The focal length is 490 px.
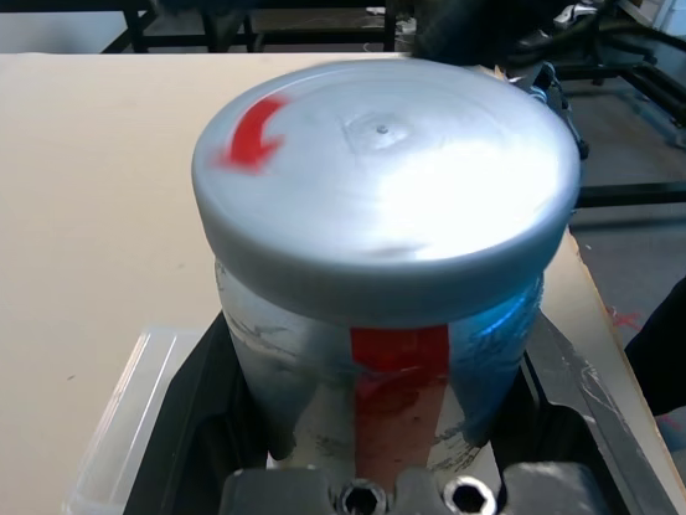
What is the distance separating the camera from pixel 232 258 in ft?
0.204

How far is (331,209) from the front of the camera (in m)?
0.060

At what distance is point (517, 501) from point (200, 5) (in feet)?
0.472

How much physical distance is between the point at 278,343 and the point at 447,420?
0.030m

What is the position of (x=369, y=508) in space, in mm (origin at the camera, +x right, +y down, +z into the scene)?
(3, 32, 61)

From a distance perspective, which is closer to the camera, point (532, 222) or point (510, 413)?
point (532, 222)

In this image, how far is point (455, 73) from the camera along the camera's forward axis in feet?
0.276

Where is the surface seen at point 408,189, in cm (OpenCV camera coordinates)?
(0.8, -0.8, 6.2)

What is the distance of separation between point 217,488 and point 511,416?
0.052 metres

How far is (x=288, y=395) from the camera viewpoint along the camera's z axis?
0.076 metres

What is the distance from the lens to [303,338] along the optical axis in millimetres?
66

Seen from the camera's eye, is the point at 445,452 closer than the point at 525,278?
No

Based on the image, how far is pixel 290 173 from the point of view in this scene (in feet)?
0.215

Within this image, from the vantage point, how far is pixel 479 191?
0.202 feet

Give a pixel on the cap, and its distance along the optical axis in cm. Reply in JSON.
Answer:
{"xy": [386, 186], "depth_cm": 6.2}

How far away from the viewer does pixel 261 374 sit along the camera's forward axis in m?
0.078

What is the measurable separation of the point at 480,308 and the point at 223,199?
1.38 inches
